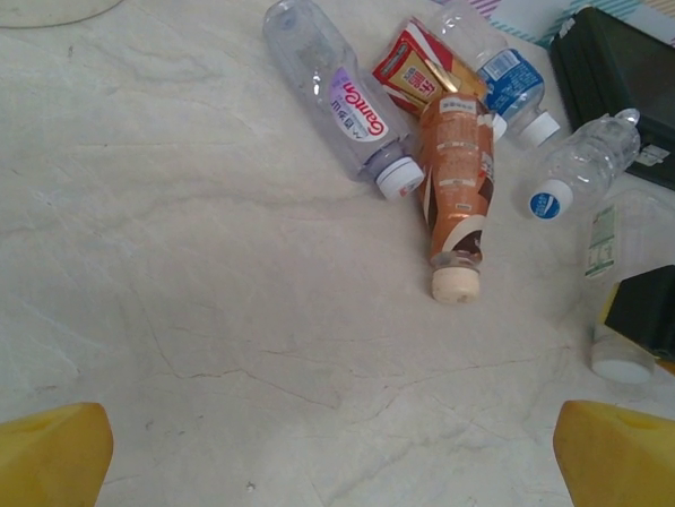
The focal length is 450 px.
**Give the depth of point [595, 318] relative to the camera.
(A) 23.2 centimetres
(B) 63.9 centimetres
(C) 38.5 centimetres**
C

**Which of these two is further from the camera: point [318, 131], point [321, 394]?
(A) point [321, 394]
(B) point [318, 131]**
B

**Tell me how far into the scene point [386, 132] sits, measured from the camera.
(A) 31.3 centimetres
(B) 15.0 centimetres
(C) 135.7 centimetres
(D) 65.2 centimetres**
A

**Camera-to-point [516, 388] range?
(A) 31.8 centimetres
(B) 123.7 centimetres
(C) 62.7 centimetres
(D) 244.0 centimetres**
A

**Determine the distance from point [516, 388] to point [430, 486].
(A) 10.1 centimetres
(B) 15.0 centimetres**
A

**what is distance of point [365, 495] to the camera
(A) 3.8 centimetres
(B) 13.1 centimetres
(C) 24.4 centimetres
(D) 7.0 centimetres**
C

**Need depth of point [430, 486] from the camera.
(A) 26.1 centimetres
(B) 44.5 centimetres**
A

